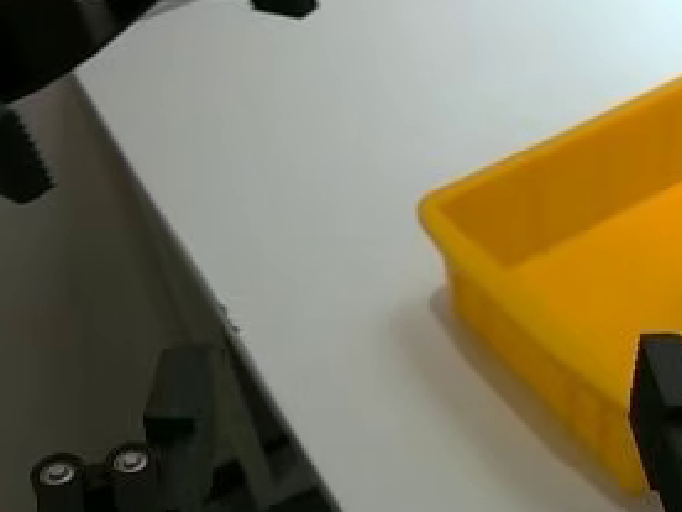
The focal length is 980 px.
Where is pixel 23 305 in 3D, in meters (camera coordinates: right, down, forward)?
(-0.331, 0.052, 1.031)

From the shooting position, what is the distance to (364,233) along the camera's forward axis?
25.23 inches

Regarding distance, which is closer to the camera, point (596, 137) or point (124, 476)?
point (124, 476)

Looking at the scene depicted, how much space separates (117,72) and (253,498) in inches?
24.98

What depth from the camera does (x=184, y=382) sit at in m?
0.163

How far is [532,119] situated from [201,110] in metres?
0.276

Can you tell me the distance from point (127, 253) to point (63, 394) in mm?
193

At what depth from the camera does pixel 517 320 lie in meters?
0.446

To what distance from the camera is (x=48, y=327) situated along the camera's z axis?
3.475ft

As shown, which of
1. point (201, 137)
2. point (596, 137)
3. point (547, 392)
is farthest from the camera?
point (201, 137)

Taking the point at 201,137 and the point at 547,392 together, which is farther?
the point at 201,137

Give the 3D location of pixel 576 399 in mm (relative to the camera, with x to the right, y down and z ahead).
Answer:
(109, 66, 444)

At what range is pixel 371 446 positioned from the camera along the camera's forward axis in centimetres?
50.9

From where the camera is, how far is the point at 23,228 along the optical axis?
0.984m

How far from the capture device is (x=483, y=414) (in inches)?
19.90

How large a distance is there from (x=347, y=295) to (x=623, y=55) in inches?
12.27

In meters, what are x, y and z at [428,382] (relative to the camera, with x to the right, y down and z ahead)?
(0.049, 0.069, 0.533)

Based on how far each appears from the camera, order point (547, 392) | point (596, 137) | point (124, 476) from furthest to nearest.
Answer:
1. point (596, 137)
2. point (547, 392)
3. point (124, 476)

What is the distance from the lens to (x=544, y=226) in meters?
0.570

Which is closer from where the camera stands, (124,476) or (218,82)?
(124,476)

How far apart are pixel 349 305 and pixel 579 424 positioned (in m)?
0.181

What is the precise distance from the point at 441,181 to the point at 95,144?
1.429ft

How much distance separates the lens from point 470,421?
1.656 ft
